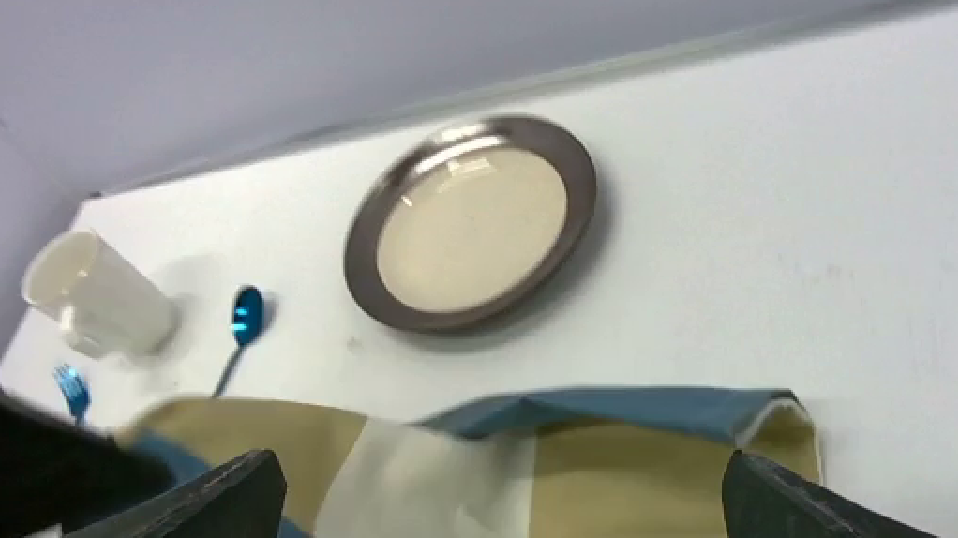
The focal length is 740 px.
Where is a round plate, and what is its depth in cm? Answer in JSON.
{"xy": [518, 132], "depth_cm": 63.4}
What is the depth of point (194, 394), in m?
0.647
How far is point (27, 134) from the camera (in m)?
0.890
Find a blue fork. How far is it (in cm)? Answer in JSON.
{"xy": [74, 385], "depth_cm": 71.5}
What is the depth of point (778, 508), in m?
0.118
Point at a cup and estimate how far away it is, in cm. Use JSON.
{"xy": [105, 308], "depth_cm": 64.8}
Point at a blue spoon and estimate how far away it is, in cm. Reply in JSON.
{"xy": [248, 319], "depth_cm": 65.3}
